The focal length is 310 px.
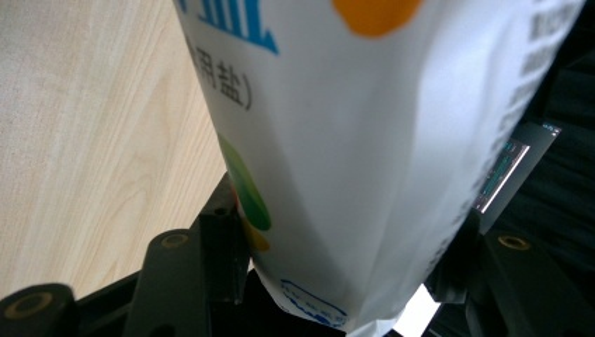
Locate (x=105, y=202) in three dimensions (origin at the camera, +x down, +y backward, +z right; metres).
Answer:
(0.024, -0.206, -0.129)

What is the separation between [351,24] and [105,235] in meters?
0.242

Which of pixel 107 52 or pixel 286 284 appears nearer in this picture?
pixel 286 284

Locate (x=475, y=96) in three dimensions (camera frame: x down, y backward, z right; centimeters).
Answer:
(-1.0, -4.1, 2.4)

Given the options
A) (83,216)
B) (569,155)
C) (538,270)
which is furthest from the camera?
(569,155)

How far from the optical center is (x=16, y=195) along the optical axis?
15.7 centimetres

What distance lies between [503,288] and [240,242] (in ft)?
0.196

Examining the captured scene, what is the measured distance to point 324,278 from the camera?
0.236 feet

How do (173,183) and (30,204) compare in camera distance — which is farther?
(173,183)

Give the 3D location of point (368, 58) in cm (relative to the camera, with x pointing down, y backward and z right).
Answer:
(-1.4, -3.9, 0.9)

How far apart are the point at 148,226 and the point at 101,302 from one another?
0.680ft

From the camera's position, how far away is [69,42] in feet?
0.468

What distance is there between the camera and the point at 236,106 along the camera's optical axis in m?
0.052

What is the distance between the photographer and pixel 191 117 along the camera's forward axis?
0.234 meters

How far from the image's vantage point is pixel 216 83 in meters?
0.052

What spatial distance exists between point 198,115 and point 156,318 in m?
0.209

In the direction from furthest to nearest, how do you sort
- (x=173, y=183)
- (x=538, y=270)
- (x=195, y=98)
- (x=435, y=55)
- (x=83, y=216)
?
(x=173, y=183)
(x=195, y=98)
(x=83, y=216)
(x=538, y=270)
(x=435, y=55)

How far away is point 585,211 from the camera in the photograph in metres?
1.582

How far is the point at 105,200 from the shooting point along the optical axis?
20.5 cm

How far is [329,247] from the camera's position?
0.212 feet

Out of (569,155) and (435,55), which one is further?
(569,155)

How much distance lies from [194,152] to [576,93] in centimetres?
188.1

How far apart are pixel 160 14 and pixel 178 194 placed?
0.487ft
